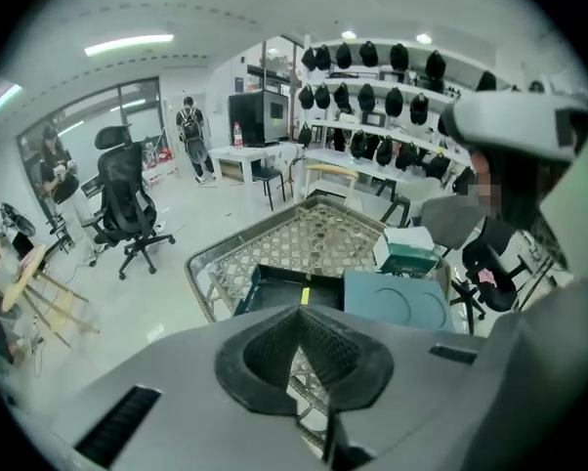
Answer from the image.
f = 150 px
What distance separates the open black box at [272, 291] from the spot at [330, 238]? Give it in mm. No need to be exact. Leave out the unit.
264
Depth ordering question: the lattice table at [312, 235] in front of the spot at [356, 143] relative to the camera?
yes
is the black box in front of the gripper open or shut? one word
open
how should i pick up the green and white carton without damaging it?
grip it gently by its sides so the carton doesn't get crushed.
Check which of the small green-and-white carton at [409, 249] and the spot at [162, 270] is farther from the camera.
spot at [162, 270]
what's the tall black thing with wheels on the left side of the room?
it's a black office chair with a high back and a headrest.
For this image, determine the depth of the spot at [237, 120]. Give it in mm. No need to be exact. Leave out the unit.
1077
